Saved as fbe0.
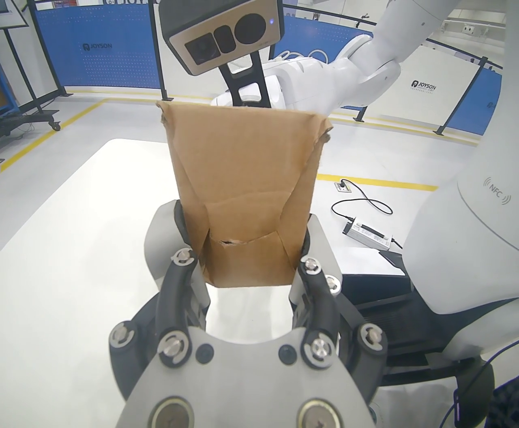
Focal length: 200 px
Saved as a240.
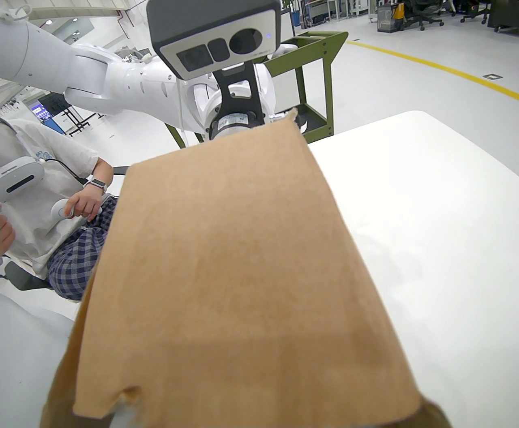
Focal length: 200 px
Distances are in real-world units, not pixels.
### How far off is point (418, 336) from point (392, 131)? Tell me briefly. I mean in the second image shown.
About 0.442 metres apart.

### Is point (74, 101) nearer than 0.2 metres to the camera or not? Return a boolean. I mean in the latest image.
False

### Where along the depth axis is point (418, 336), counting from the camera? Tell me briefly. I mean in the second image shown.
0.211 metres, roughly.

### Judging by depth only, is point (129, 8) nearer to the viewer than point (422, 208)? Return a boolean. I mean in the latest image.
False

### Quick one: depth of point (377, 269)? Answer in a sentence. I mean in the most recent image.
It's 0.278 metres away.

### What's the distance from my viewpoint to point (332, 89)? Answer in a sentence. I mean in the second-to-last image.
Point (332, 89) sits about 0.288 metres away.

